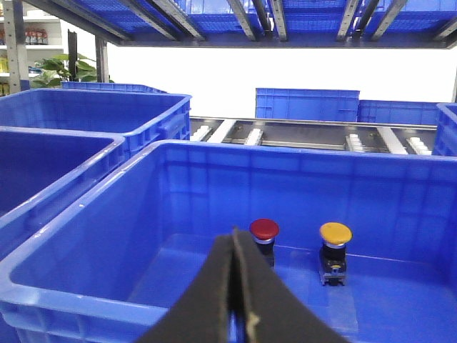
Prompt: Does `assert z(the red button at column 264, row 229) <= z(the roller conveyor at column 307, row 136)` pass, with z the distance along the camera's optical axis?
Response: Yes.

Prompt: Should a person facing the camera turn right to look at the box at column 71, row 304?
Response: Yes.

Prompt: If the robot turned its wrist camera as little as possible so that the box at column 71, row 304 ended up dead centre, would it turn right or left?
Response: Left.

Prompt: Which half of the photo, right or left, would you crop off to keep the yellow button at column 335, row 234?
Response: Left.

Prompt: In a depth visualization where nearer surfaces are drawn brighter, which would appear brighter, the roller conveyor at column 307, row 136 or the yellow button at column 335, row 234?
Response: The yellow button.

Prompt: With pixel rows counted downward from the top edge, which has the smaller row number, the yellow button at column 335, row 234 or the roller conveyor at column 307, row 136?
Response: The roller conveyor.

